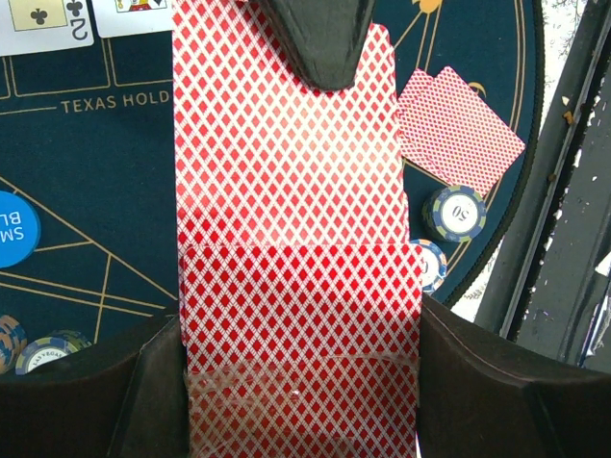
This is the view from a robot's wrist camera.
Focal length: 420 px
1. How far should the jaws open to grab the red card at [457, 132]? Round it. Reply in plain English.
9 cm wide.
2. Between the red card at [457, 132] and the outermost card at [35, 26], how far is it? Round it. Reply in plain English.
Close to 30 cm.
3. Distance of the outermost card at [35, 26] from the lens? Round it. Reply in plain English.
Roughly 27 cm from the viewpoint.
